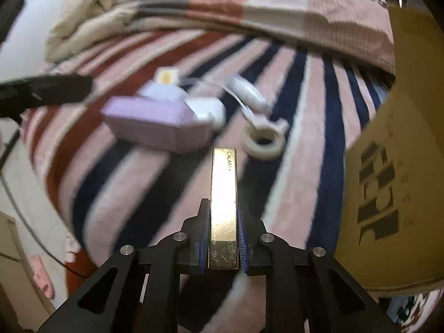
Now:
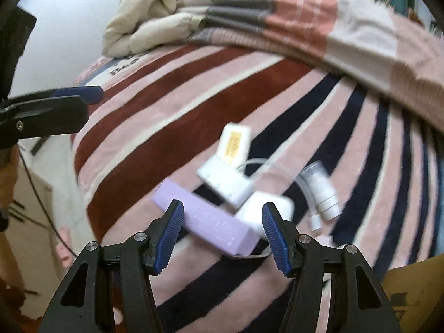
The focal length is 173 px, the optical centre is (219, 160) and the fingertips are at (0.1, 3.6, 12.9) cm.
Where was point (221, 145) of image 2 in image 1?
[156, 78]
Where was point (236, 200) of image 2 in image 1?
[174, 100]
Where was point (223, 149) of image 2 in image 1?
[158, 80]
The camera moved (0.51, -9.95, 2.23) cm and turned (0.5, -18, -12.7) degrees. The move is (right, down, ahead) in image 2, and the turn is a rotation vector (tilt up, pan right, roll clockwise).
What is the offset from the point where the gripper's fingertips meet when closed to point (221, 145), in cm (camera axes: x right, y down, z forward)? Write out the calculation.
Match in image 1: (156, 78)
Lens distortion: too large to triangulate
Depth: about 19.4 cm
Right of the camera: about 0.1 cm
Down from the camera: about -1.8 cm
From the fingertips = (right, down, depth) - fingertips = (0.1, -1.8, 19.4) - (0.1, 3.6, 12.9) = (0.0, -5.4, 6.5) cm
Between the fingers? no
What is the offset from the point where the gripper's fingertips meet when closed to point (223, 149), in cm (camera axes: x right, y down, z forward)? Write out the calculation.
Match in image 1: (158, 80)
Lens distortion: too large to triangulate
Depth: about 19.1 cm
Right of the camera = (x - centre x) * depth / focal length = (223 - 219) * 19.1 / 173 = 0.4 cm
Down from the camera = (y - centre y) * depth / focal length = (149 - 160) * 19.1 / 173 = -1.2 cm
From the fingertips = (right, down, depth) - fingertips = (0.4, -1.2, 19.1) - (0.1, 3.6, 12.9) = (0.3, -4.8, 6.2) cm
Between the fingers? no
